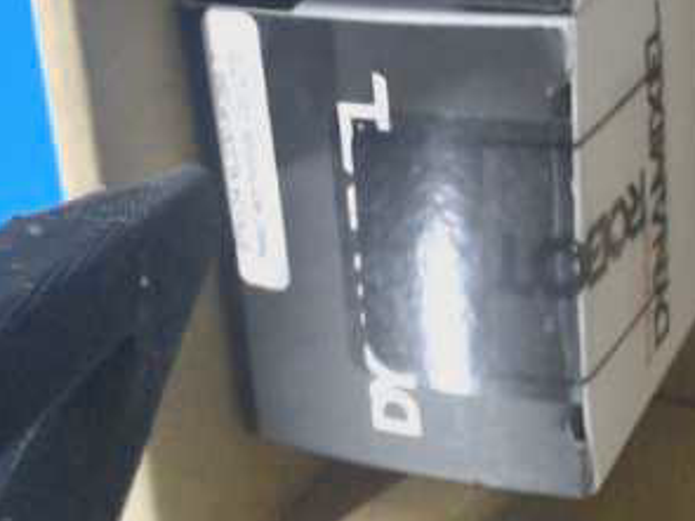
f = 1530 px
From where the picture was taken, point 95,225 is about 128 mm away.
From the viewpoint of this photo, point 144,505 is 188 mm away.
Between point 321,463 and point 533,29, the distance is 88 mm.
